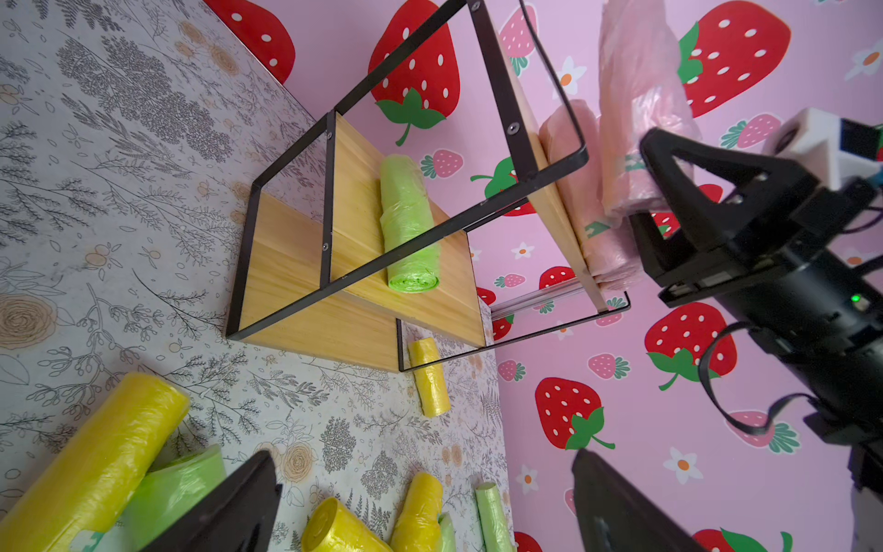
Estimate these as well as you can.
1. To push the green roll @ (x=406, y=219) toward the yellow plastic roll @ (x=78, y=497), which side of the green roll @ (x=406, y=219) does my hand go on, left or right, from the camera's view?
right
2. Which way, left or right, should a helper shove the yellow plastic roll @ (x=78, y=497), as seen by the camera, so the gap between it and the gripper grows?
left
